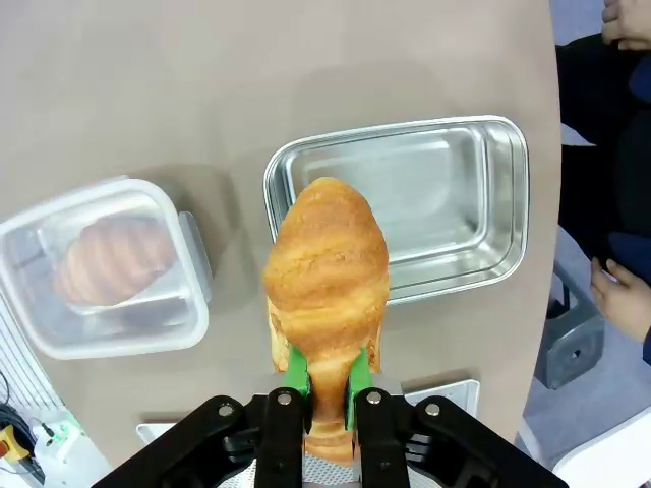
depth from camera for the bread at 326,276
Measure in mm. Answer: 116 millimetres
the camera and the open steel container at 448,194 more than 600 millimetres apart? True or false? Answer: false
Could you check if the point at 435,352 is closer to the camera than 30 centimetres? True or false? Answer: false
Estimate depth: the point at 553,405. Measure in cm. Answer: 172.3 centimetres
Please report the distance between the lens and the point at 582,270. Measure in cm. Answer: 139.6 centimetres
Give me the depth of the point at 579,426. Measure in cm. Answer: 184.9 centimetres
